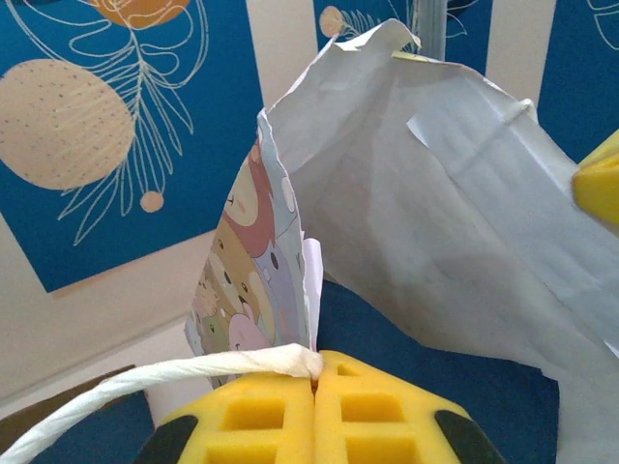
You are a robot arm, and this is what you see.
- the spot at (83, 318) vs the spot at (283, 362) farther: spot at (83, 318)
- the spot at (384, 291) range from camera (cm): 26.1
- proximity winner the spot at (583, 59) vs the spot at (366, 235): spot at (366, 235)
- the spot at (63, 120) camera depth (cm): 51.4
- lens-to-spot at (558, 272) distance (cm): 16.5
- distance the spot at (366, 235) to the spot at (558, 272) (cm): 10.9
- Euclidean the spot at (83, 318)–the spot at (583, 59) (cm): 91.1
